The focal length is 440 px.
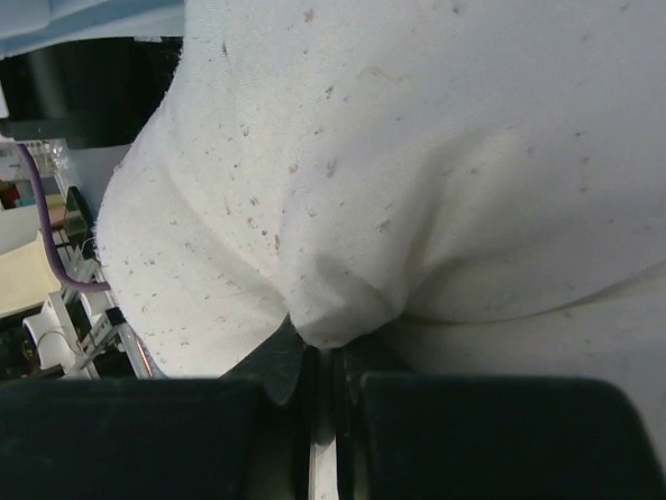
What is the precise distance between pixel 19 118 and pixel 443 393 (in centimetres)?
31.5

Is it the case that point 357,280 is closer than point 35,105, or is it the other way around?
point 357,280

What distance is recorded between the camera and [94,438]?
0.104ft

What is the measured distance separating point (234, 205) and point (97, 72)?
0.638ft

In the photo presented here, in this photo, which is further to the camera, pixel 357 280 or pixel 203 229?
pixel 203 229

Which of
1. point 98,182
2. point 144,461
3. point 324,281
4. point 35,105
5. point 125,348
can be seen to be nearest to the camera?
point 144,461

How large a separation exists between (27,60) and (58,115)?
3.3 cm

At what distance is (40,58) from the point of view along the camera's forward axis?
0.833ft

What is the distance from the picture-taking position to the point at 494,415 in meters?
0.03

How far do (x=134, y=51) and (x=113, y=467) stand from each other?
12.82 inches

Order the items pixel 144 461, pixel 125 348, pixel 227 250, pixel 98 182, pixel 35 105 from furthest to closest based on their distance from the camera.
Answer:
pixel 125 348 → pixel 98 182 → pixel 35 105 → pixel 227 250 → pixel 144 461

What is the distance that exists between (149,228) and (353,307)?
0.316 feet

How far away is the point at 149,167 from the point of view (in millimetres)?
160

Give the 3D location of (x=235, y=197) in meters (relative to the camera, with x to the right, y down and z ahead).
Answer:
(-0.031, -0.017, 0.139)

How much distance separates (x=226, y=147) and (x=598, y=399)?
0.407ft

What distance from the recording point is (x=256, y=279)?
143 mm

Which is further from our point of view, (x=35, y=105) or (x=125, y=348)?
(x=125, y=348)

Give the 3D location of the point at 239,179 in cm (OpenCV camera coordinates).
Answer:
(-2.9, -2.2, 13.6)

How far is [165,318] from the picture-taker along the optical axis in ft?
0.56

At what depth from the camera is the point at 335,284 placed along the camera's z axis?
0.11 meters

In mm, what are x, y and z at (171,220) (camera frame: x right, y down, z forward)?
(-58, -11, 159)

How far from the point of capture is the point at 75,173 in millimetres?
686

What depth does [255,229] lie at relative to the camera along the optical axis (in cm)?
13.5
